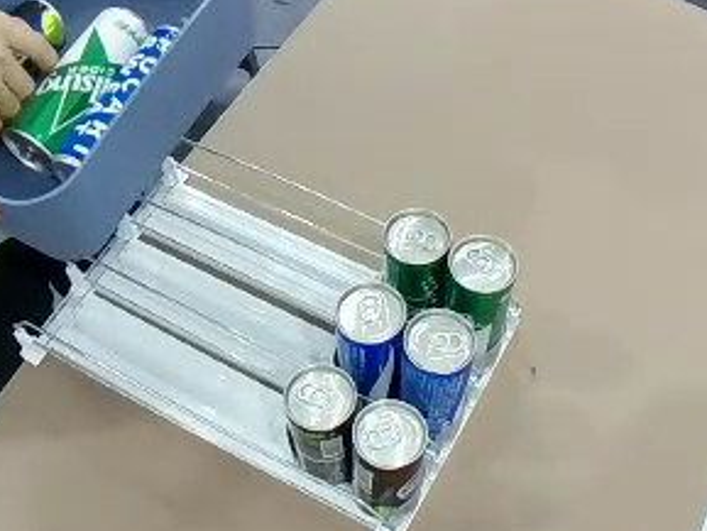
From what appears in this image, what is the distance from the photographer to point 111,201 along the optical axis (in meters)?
0.606

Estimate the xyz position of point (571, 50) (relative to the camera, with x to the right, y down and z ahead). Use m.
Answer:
(0.250, -0.250, 0.977)

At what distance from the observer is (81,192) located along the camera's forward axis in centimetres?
56.6

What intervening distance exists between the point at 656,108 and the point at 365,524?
1.834 feet

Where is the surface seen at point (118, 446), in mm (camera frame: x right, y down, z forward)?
(-200, 152, 720)

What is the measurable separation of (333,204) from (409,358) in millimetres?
284

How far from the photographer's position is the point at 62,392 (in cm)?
74.9

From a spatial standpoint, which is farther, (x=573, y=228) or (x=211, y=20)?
(x=573, y=228)

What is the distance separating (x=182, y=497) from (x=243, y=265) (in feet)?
0.742

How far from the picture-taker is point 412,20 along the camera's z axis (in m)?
1.004

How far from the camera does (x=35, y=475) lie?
705mm

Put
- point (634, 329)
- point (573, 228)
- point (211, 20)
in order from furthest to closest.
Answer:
point (573, 228)
point (634, 329)
point (211, 20)

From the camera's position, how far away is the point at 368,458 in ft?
1.909

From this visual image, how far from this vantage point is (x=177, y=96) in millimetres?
634

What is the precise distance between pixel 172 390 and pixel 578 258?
394mm

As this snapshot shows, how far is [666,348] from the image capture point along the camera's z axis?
76.6 centimetres

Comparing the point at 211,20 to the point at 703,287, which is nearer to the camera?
the point at 211,20

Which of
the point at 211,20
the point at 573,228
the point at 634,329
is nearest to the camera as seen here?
the point at 211,20

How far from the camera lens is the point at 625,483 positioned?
0.696m

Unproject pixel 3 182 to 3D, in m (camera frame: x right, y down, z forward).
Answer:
(-0.249, -0.062, 0.595)

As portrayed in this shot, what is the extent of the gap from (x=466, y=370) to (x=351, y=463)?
12.2cm

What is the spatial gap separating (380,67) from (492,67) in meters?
0.125
